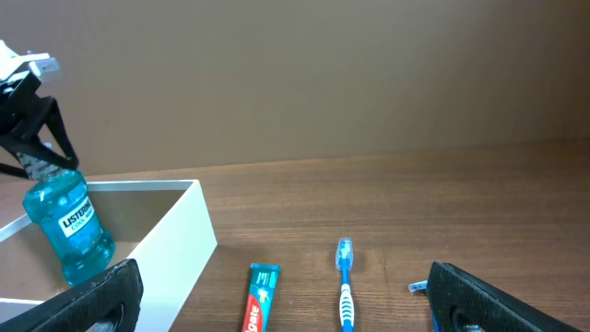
Which appears later when sweeping across the photo from right to left, the toothpaste tube or the blue mouthwash bottle @ (56, 203)?
[a] the blue mouthwash bottle
[b] the toothpaste tube

a

In a swap of the blue mouthwash bottle @ (56, 203) and the toothpaste tube, is the blue mouthwash bottle @ (56, 203)'s trip across the image toward the right or left?
[a] right
[b] left

a

Going by the picture, should the box @ (152, 212) be shifted left or right to make it less off-centre?
[a] right
[b] left

a

